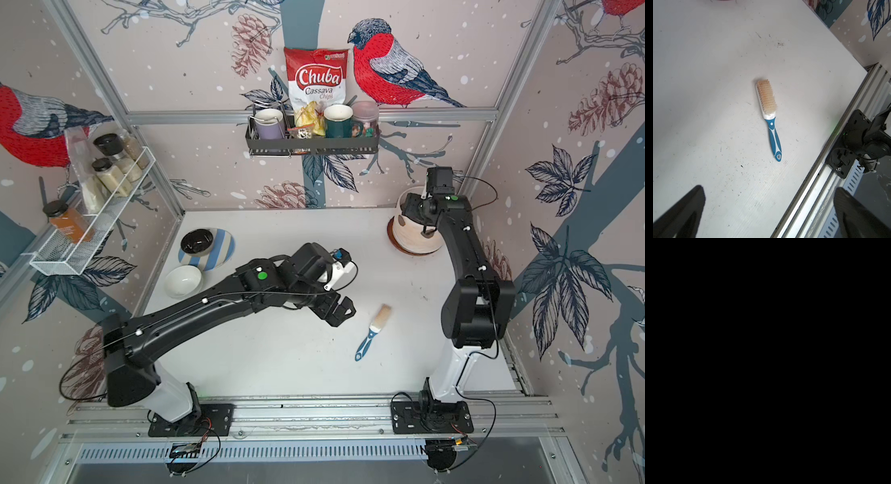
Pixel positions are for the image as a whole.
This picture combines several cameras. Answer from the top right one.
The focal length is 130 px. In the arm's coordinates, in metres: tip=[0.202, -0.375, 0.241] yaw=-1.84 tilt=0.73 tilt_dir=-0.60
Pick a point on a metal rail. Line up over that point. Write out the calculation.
Metal rail: at (819, 185)
Where the gripper would land: (742, 161)
Error right in the picture ≈ 0.203 m
Error up in the picture ≈ -0.063 m
Picture right, in the arm's axes = (cos(yaw), sin(yaw)) = (cos(-1.84), sin(-1.84)) = (-0.266, -0.964)
Picture up, in the arm's axes = (-sin(yaw), cos(yaw)) = (0.964, -0.266)
Move = error right × picture right + error up × picture up = 0.203 × (-0.266, -0.964) + (-0.063) × (0.964, -0.266) = (-0.115, -0.179) m
Target = tip + move = (0.202, -0.375) + (-0.115, -0.179) = (0.087, -0.554) m
Distance to move = √((-0.115)² + (-0.179)²) = 0.213 m
Lined up to begin with (within 0.02 m)? 0.213 ≥ 0.02, so no
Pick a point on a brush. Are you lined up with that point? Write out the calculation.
Brush: at (769, 109)
Where the gripper would land: (742, 161)
Error right in the picture ≈ 0.055 m
Error up in the picture ≈ 0.113 m
Picture right, in the arm's axes = (cos(yaw), sin(yaw)) = (cos(-1.84), sin(-1.84)) = (-0.266, -0.964)
Picture up, in the arm's axes = (-sin(yaw), cos(yaw)) = (0.964, -0.266)
Move = error right × picture right + error up × picture up = 0.055 × (-0.266, -0.964) + 0.113 × (0.964, -0.266) = (0.094, -0.083) m
Target = tip + move = (0.202, -0.375) + (0.094, -0.083) = (0.296, -0.458) m
Distance to move = √(0.094² + (-0.083)²) = 0.125 m
Lined up (within 0.02 m)? 0.125 ≥ 0.02, so no
